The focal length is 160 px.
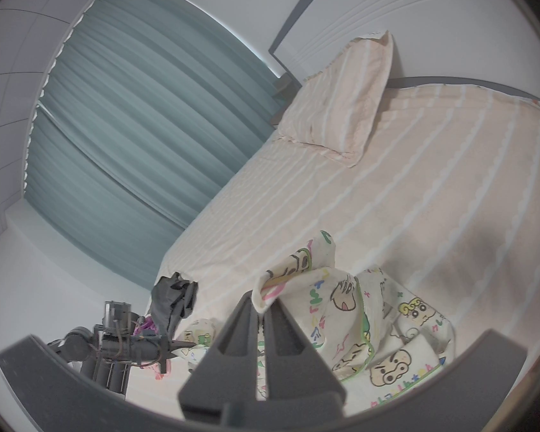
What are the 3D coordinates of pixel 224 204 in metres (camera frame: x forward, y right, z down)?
(1.001, -0.284, -0.069)

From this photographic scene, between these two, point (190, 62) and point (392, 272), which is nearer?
point (392, 272)

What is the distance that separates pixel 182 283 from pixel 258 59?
1.742 metres

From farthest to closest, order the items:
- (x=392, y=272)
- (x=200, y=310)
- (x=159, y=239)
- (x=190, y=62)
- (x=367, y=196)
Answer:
(x=159, y=239) → (x=190, y=62) → (x=200, y=310) → (x=367, y=196) → (x=392, y=272)

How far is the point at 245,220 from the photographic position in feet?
2.143

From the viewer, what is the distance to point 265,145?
110.9cm

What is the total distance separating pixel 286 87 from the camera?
1.073m

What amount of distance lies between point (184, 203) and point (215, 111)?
96.5 cm

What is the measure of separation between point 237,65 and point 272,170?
1.135 meters

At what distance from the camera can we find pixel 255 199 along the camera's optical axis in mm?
703

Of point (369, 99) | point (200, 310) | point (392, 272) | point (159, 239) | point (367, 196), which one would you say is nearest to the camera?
point (392, 272)

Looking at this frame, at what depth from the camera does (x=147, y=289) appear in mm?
2128

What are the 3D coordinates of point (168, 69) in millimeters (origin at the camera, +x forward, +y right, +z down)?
(924, -833, -1224)

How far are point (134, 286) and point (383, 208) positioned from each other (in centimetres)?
309.5

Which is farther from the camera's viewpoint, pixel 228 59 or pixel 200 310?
pixel 228 59

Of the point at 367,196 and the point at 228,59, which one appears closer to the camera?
the point at 367,196

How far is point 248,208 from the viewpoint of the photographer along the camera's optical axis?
2.298 feet

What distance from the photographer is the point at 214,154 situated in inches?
55.78

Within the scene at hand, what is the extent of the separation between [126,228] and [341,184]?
223.1 cm

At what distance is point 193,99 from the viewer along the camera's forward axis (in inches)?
44.22

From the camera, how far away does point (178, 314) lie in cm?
55.2

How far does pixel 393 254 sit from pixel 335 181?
239mm

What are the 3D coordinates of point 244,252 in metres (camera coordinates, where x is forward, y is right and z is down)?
(0.526, -0.080, 0.119)
